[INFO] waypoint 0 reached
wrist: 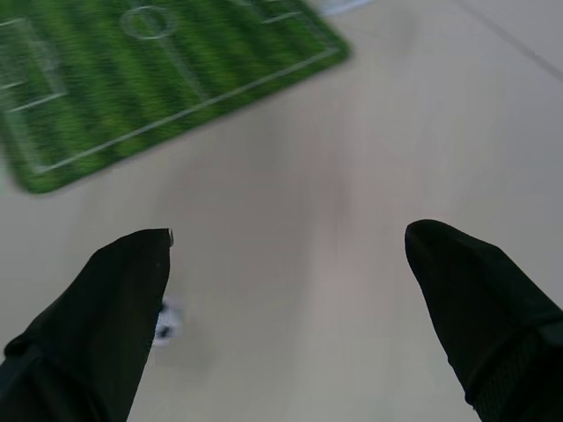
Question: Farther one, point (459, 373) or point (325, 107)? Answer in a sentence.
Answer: My answer is point (325, 107).

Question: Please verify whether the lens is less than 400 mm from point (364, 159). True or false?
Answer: true

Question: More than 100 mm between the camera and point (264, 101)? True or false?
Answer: true

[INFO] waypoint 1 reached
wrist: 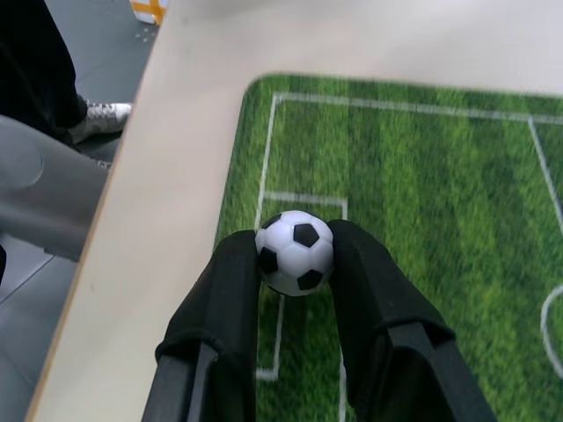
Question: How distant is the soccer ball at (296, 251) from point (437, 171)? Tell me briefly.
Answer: Approximately 76 mm.

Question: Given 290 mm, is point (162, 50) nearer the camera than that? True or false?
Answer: true

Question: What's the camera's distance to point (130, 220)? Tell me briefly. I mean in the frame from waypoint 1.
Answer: 121 mm or so.

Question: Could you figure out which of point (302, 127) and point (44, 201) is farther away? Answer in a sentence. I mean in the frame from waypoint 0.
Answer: Point (302, 127) is farther.

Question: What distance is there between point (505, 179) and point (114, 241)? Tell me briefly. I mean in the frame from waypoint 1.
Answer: 141 mm

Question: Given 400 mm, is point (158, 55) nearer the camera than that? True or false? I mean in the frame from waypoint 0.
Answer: true

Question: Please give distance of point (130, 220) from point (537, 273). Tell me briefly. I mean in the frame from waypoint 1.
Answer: Straight line: 137 mm.

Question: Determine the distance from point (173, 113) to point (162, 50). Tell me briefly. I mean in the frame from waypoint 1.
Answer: Close to 40 mm.

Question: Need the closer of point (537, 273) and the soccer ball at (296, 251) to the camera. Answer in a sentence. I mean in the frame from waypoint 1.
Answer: The soccer ball at (296, 251) is nearer.

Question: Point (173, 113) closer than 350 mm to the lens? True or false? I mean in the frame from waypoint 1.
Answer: true

